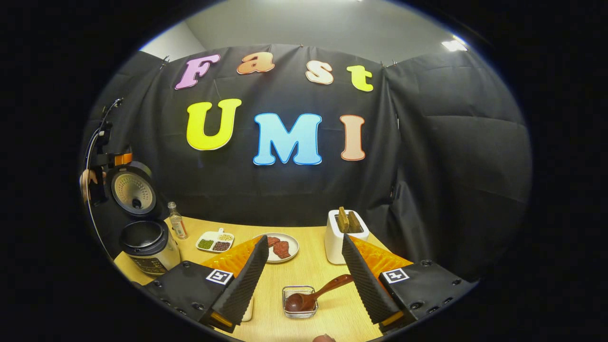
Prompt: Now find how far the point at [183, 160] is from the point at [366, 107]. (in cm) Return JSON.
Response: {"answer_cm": 113.1}

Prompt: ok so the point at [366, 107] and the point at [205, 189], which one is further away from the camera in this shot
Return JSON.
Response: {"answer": "point at [366, 107]"}

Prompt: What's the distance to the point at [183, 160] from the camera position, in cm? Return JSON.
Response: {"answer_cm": 61.7}

